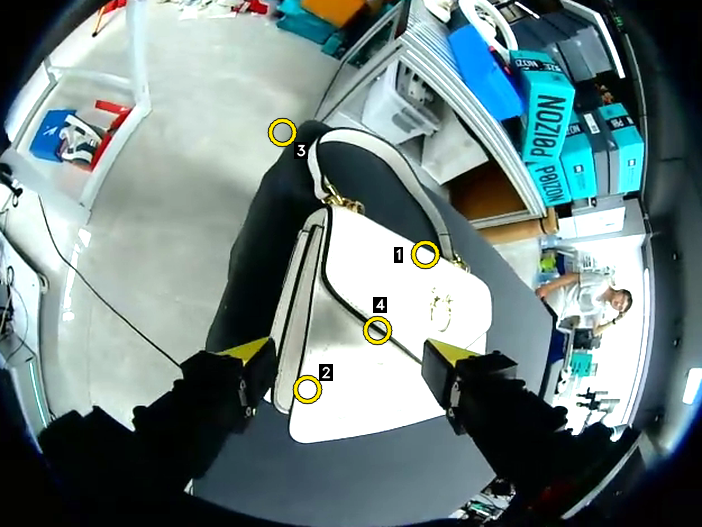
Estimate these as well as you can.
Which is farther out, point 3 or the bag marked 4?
Point 3
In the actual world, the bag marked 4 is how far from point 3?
1.101m
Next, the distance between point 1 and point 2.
0.118m
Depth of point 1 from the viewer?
0.165m
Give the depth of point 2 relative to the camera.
0.104m
